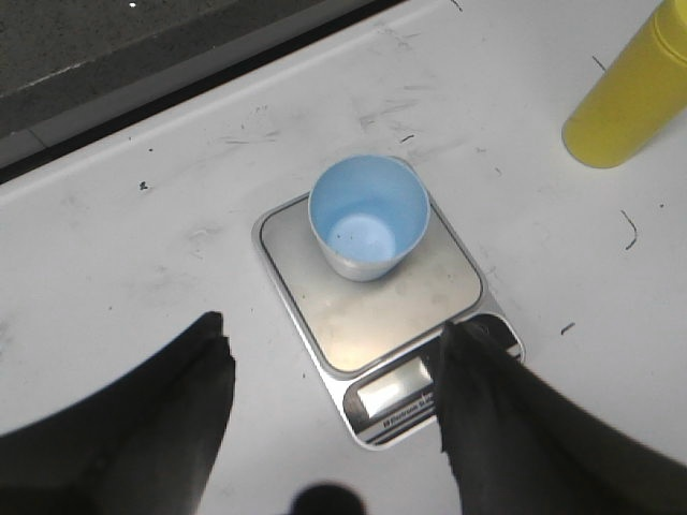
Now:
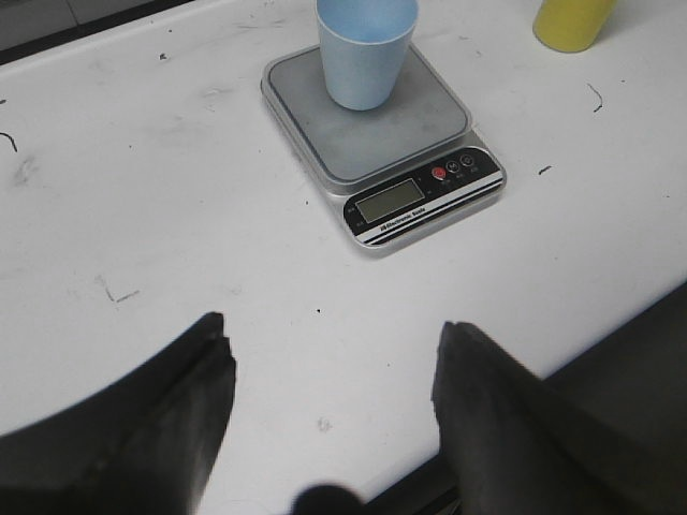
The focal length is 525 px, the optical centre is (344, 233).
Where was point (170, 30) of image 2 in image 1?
[150, 149]
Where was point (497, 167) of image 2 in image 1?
[515, 340]
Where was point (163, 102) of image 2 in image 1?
[145, 247]
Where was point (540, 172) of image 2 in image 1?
[562, 331]
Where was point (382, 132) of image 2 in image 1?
[387, 307]
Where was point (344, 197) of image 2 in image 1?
[343, 384]
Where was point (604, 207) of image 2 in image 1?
[633, 379]
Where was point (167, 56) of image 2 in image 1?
[149, 185]
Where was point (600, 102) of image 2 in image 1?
[634, 235]
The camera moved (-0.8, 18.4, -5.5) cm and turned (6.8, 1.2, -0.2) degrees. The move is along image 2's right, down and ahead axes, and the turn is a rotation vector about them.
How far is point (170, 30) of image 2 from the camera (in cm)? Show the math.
Match in image 1: (150, 149)
Lens distortion: small
Without the rotation = (150, 149) rotated by (-6.8, -1.2, 0.2) degrees = (140, 211)
Shift in y = 211 − 30 = 181 px
Pixels from centre = 211 − 233 = -22 px
Depth = (focal length × move down − pixels from centre × move ahead) ÷ shift = (525 × 18.4 − (-22) × (-5.5)) ÷ 181 = (9660 − 121) ÷ 181 = 9539 ÷ 181 = 52.7 cm
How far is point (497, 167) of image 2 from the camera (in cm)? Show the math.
Match in image 1: (515, 340)
Lens distortion: small
Without the rotation = (515, 340) rotated by (-6.8, -1.2, 0.2) degrees = (508, 406)
Shift in y = 406 − 167 = 239 px
Pixels from centre = 406 − 233 = 173 px
Depth = (focal length × move down − pixels from centre × move ahead) ÷ shift = (525 × 18.4 − 173 × (-5.5)) ÷ 239 = (9660 − (-951.5)) ÷ 239 = 10611.5 ÷ 239 = 44.4 cm
